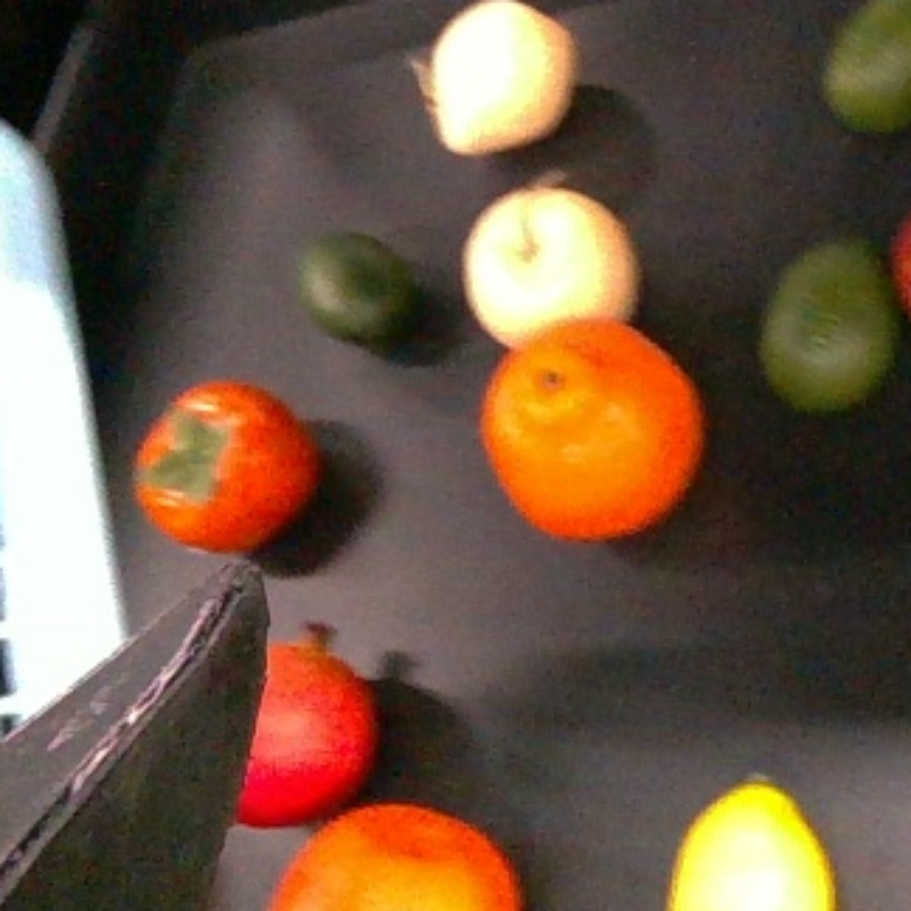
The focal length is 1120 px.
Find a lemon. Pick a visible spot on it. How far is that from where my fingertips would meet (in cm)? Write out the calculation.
Where the fingertips would meet: pixel (701, 607), depth ≈ 10.0 cm
Lemon: pixel (754, 892), depth ≈ 38.0 cm
Ahead = object depth − fingertip depth = 38.0 − 10.0 = 28.0 cm
Right of the fingertips ≈ 4.0 cm
Down from the fingertips ≈ 16.1 cm
Straight-line distance = √(ahead² + right² + down²) = √(28.0² + 4.0² + 16.1²) = 32.5 cm
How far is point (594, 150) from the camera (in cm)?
64.2
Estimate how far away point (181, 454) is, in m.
0.482
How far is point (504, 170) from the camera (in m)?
0.664
